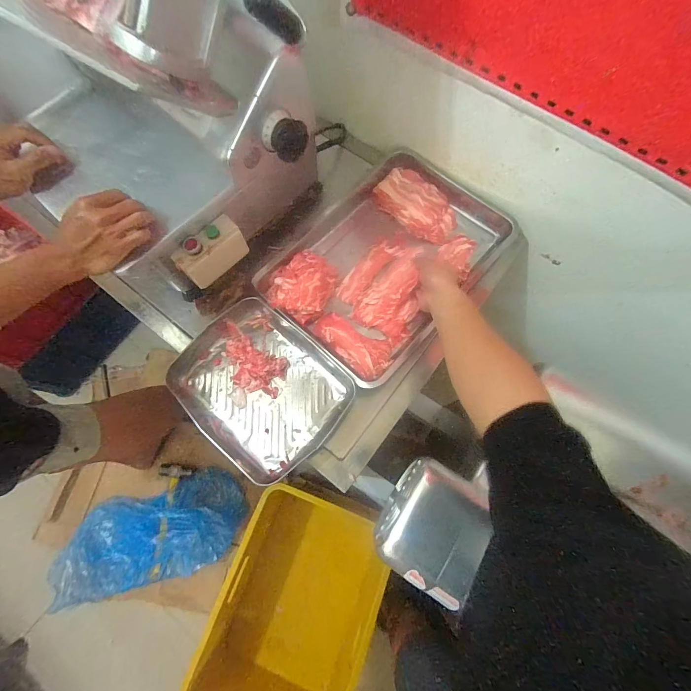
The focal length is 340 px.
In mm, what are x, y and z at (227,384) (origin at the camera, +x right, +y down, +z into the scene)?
(-230, 76, 655)

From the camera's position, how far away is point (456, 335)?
0.502 metres

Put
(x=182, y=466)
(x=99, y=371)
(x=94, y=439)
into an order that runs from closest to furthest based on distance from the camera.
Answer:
(x=94, y=439)
(x=182, y=466)
(x=99, y=371)

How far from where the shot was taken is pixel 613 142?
0.514 meters

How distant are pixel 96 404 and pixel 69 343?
0.440 metres

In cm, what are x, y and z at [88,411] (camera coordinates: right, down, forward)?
(-57.5, 14.8, 75.3)

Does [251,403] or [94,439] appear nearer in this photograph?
[251,403]

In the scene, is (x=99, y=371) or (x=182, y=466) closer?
(x=182, y=466)

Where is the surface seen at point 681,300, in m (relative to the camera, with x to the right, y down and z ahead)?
(0.677, -0.090, 0.678)

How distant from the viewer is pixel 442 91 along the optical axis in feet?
2.070

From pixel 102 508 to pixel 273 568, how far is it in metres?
0.705

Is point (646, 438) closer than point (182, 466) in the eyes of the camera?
Yes

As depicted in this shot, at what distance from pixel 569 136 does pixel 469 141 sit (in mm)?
184

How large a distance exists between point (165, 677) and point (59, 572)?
52.3 cm

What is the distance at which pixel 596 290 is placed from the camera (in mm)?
793

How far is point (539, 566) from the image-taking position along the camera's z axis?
359mm

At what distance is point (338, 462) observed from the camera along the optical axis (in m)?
0.619

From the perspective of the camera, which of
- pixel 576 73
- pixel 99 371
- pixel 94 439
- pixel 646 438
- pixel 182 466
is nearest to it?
pixel 576 73

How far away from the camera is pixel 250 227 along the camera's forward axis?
0.687 meters

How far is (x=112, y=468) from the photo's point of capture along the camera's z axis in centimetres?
136.1

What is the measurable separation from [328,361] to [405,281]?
218 mm

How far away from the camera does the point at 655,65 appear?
1.419 ft

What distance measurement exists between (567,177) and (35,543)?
1.989 metres
